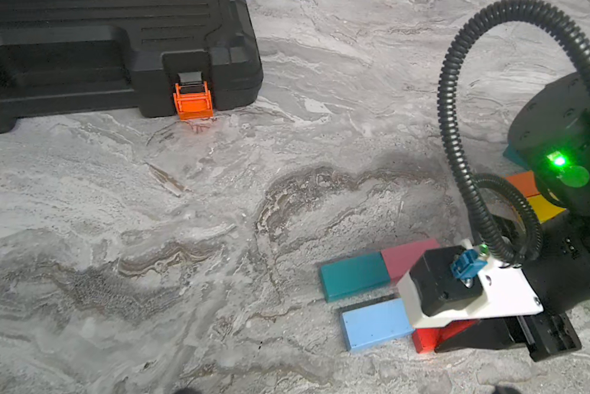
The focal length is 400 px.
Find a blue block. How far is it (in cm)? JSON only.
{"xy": [351, 275], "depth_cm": 35.8}
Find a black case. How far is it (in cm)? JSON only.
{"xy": [16, 49], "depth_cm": 36.7}
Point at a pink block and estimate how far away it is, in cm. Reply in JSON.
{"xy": [398, 256], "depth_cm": 37.7}
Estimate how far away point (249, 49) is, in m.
0.41
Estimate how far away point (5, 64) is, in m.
0.37
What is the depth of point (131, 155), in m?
0.40
